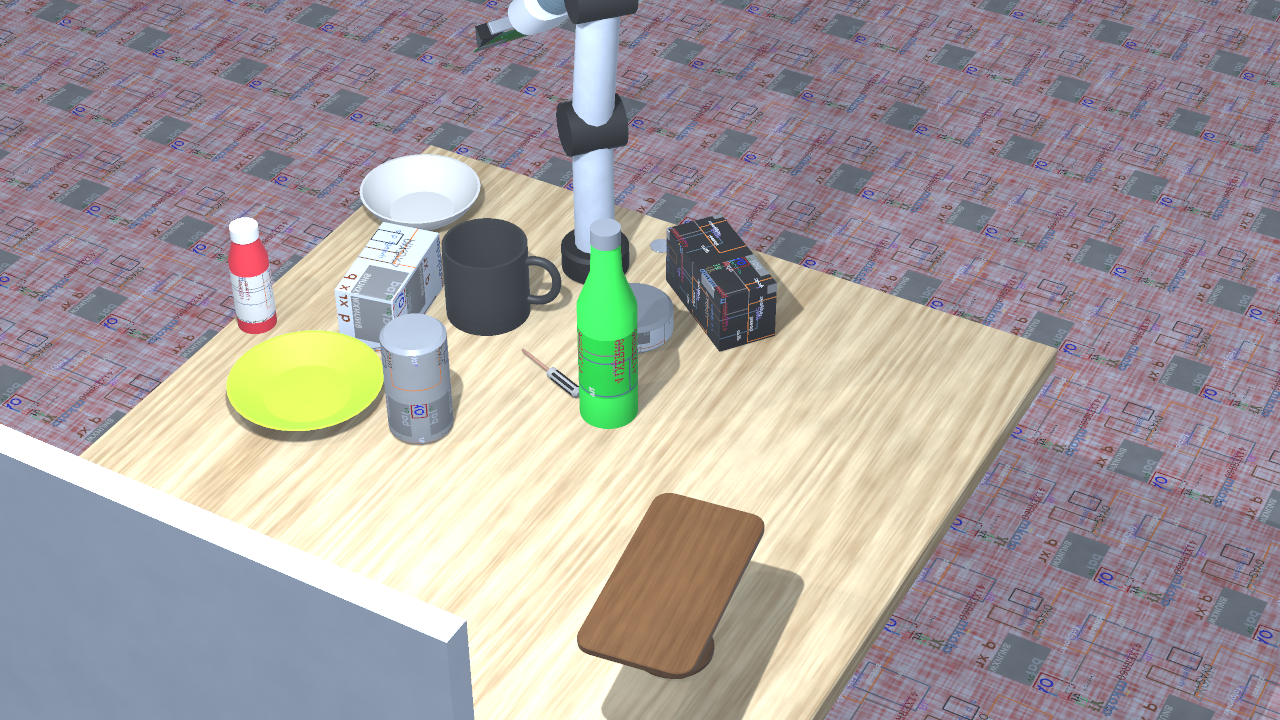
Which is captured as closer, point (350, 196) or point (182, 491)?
point (182, 491)

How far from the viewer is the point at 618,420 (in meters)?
2.253

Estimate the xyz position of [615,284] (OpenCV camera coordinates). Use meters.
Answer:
(-0.024, -0.073, 2.160)

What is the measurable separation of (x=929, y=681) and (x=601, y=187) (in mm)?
878

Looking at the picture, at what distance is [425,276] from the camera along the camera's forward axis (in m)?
2.382

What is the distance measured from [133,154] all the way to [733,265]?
176.9 cm

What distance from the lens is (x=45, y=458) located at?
1337 mm

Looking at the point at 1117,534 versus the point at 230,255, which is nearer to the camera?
the point at 230,255

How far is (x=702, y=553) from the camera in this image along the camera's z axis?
1.990 m

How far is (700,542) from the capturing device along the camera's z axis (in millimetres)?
2001

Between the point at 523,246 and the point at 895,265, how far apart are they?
1293mm

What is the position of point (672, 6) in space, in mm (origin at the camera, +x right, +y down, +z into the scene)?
(61, -665, 4180)

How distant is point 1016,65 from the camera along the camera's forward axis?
4.013 meters

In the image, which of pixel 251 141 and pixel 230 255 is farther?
pixel 251 141

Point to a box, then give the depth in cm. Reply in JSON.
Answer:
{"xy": [721, 282], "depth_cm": 232.7}

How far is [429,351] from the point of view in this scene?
216.9 centimetres

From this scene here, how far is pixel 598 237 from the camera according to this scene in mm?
2126

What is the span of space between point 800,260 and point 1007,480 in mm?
586
